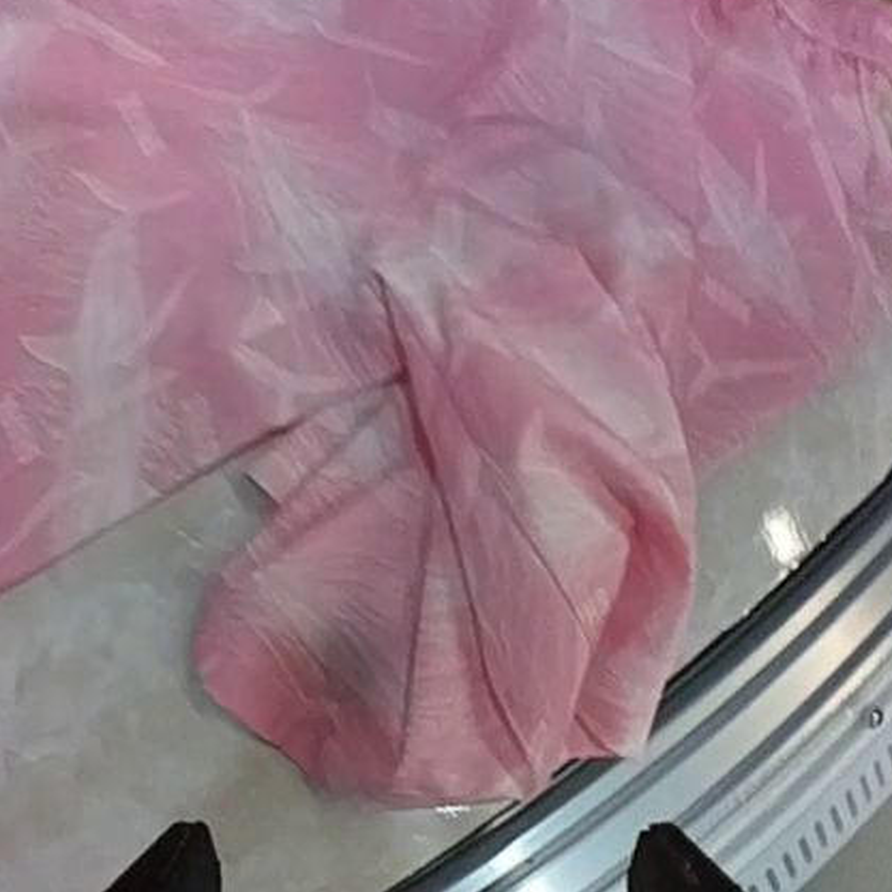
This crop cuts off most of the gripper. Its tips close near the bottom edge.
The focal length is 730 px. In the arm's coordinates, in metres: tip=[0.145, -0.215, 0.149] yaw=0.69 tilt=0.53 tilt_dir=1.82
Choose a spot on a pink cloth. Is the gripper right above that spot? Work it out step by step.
Pink cloth: pixel (519, 243)
Spot straight below the gripper: (317, 668)
Offset right in the image ≈ 0.059 m
Offset up in the image ≈ 0.136 m
Image right, in the arm's axes = (cos(yaw), sin(yaw)) = (cos(0.69), sin(0.69)) = (0.771, 0.637)
Image up, in the arm's axes = (-sin(yaw), cos(yaw)) = (-0.637, 0.771)
Move = offset right × image right + offset up × image up = 0.059 × (0.771, 0.637) + 0.136 × (-0.637, 0.771) = (-0.041, 0.142) m
New position = tip + move = (0.145, -0.215) + (-0.041, 0.142) = (0.104, -0.073) m
Distance to move = √((-0.041)² + 0.142²) = 0.148 m
Lined up (within 0.02 m)? 0.148 ≥ 0.02, so no
